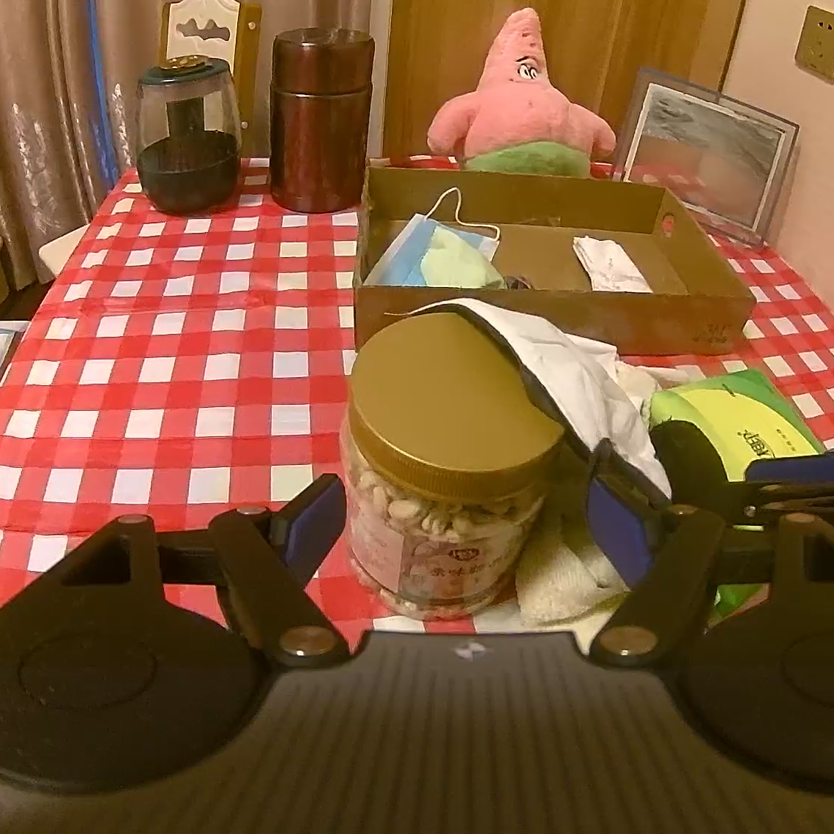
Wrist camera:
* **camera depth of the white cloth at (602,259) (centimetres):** 51.7
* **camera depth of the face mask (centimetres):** 48.9
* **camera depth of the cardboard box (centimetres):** 42.7
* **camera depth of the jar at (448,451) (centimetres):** 19.7
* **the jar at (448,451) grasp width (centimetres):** 9.0
